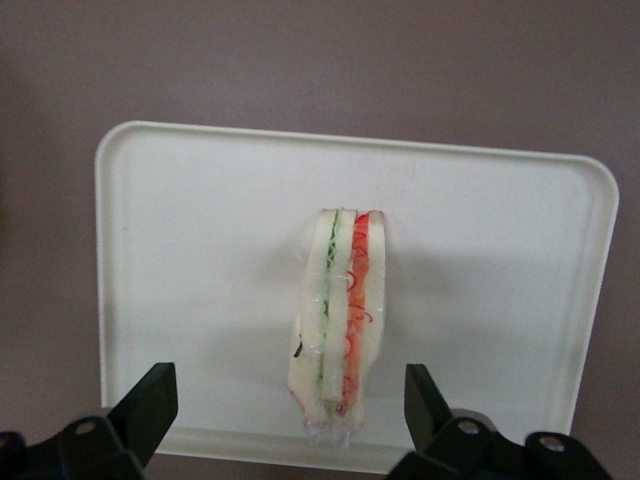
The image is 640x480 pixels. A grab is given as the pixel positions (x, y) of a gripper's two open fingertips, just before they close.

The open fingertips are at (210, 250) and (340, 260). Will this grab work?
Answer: No

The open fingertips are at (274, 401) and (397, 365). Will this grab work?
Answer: Yes

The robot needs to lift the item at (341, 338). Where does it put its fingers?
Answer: [[284, 306], [395, 323]]

